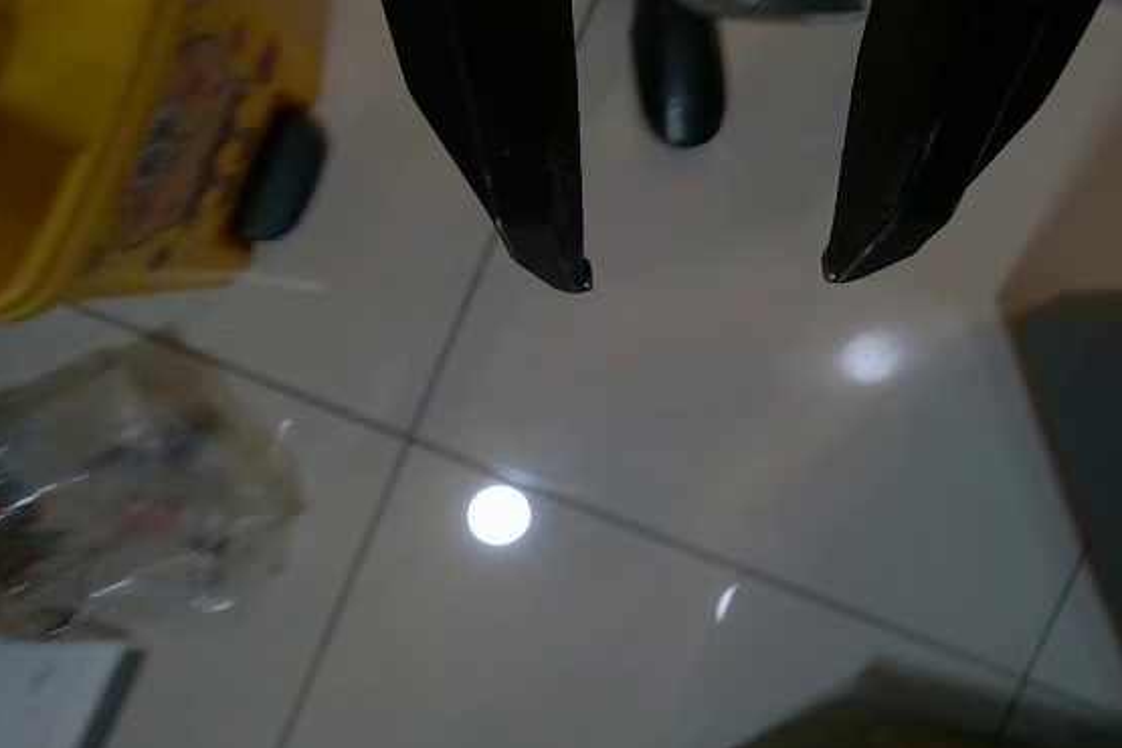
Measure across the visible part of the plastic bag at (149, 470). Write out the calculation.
Actual size ≈ 20.9 cm
Edge pixels: (149, 344), (149, 623)
Apparent size = 623 - 344 = 279 px
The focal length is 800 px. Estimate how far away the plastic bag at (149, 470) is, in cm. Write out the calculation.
Depth = focal length × actual size / apparent size = 800 × 20.9 / 279 = 59.9 cm
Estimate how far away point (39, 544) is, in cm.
54.2
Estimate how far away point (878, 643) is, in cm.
73.1
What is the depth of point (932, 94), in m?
0.075
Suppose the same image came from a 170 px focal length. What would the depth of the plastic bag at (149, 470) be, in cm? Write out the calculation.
Depth = focal length × actual size / apparent size = 170 × 20.9 / 279 = 12.7 cm
